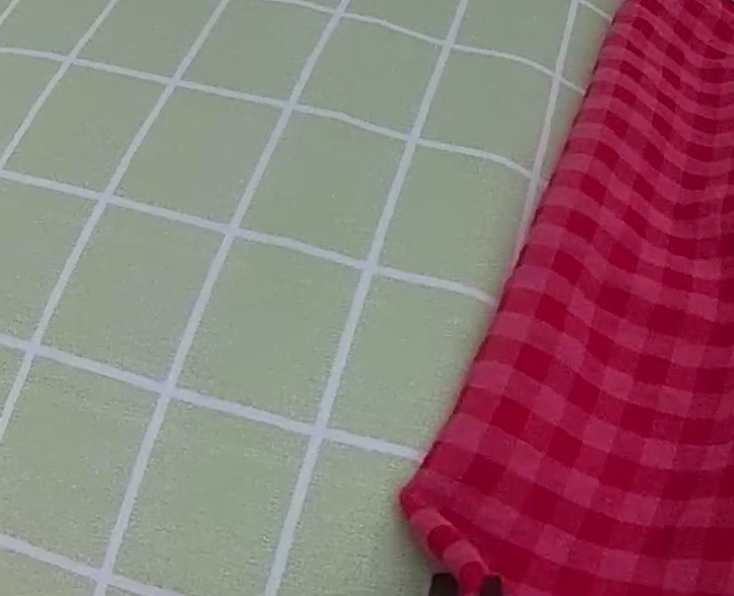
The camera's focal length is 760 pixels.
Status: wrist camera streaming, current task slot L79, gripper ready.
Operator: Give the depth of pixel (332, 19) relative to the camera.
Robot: 9.7 in
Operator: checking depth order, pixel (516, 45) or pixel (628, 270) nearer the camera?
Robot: Pixel (628, 270)
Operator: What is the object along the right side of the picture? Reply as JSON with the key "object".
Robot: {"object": "red checked cloth"}
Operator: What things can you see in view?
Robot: I can see a red and pink checked cloth, a pale green sheet with white grid lines, and dark gripper tips at the bottom edge.
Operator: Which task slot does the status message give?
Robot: Slot L79
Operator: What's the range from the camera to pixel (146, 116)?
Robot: 8.6 in
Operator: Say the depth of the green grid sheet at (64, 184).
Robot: 8.1 in
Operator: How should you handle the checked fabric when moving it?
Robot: Pinch it firmly by a corner or edge and lift it slowly so it doesn't bunch up.
